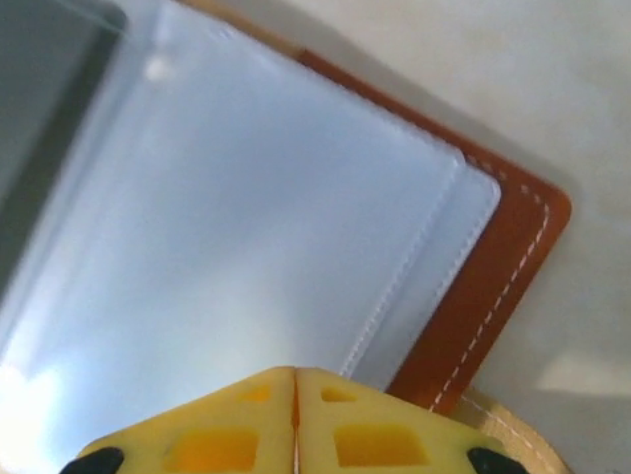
**Question:** What's the distance from my viewpoint to the sleeve page at pixel (269, 258)?
**Answer:** 4.2in

**Question:** Estimate the left/right move needed to align the gripper with the sleeve page at pixel (269, 258).
**Answer:** left by 0.2in

**Question:** Gripper-frame vertical error to the sleeve page at pixel (269, 258)?
**Answer:** up by 0.6in

